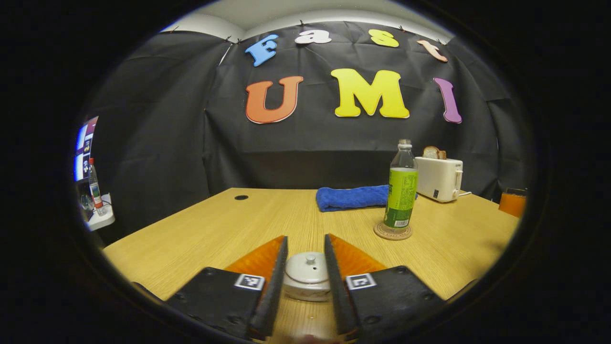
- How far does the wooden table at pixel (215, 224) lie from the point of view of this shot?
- 30.9 cm.
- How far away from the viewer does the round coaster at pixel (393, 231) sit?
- 25.1 cm.
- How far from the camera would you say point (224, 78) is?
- 65.5 cm.
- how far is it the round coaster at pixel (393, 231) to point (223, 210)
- 45.0 cm.
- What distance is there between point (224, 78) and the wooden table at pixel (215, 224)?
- 93.6 cm.
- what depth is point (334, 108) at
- 58.6 cm.
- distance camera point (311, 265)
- 10.7 cm.
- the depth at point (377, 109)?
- 54.0 cm.
